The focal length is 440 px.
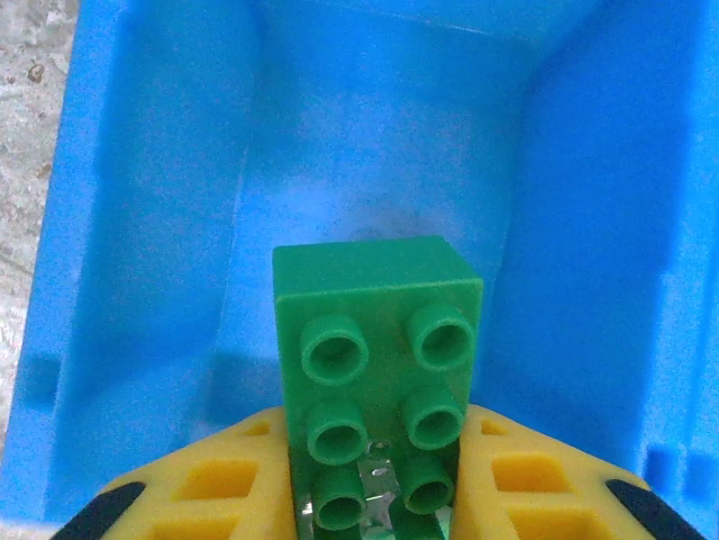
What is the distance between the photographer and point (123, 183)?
109mm

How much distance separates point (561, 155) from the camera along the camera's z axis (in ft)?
0.541

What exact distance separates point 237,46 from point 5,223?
5.49 inches

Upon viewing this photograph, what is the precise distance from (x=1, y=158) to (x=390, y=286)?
229 millimetres

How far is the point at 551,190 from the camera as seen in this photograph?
16.9 cm

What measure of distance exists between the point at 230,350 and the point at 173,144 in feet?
0.339

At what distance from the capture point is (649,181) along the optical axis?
11.2 centimetres

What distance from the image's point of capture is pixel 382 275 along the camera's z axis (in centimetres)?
6.8

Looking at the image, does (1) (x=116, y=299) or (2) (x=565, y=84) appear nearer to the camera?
(1) (x=116, y=299)

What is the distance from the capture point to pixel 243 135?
0.636 feet

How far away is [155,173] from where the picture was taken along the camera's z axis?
0.126 meters

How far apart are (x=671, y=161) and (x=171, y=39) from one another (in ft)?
0.440

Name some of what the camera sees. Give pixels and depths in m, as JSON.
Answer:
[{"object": "green lego", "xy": [376, 339], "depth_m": 0.068}]

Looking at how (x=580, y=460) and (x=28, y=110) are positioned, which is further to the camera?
(x=28, y=110)

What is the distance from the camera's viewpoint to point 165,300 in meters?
0.145

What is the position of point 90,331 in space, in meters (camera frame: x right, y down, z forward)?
(-0.065, 0.014, 0.104)

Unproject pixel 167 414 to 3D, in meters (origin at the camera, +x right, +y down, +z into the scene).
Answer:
(-0.072, 0.053, 0.160)

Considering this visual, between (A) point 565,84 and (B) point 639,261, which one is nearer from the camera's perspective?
(B) point 639,261
